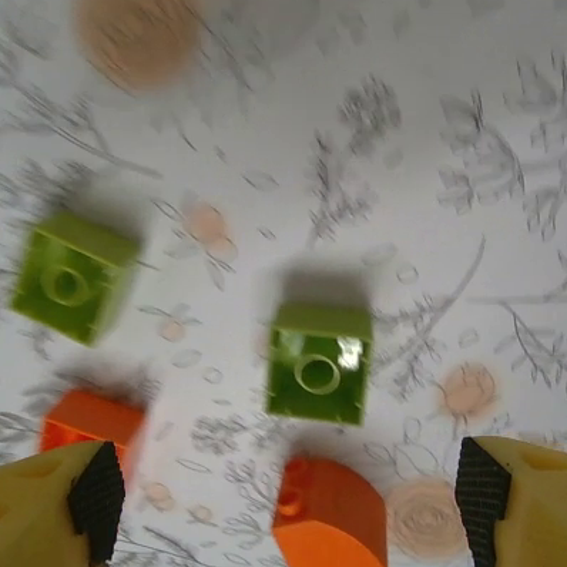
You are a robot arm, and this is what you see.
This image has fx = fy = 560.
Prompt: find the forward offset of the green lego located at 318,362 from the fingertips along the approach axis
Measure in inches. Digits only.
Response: 3.0

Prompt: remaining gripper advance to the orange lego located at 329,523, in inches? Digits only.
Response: 2.2

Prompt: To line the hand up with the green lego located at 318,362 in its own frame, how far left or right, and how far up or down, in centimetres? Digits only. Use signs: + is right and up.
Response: [+1.0, -3.5]

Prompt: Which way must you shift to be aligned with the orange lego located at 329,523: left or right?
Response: right

